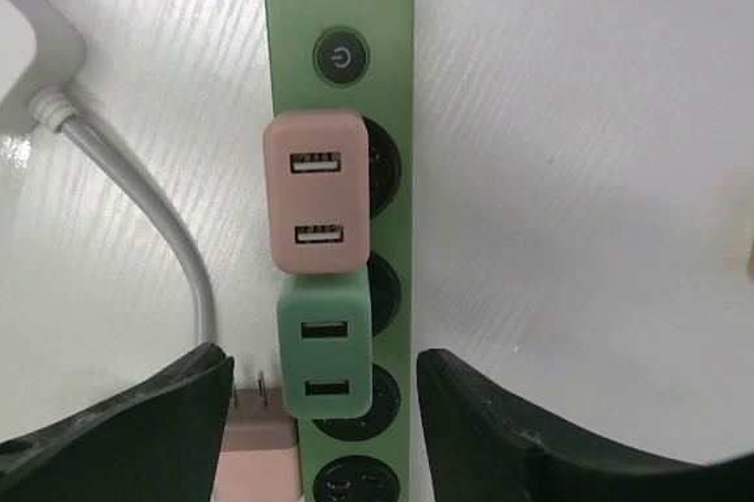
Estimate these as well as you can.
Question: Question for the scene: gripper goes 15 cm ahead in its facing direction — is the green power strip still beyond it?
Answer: no

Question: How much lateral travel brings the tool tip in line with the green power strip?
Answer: Just about 0.5 cm right.

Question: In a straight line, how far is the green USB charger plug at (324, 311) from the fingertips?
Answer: Something like 1.6 cm.

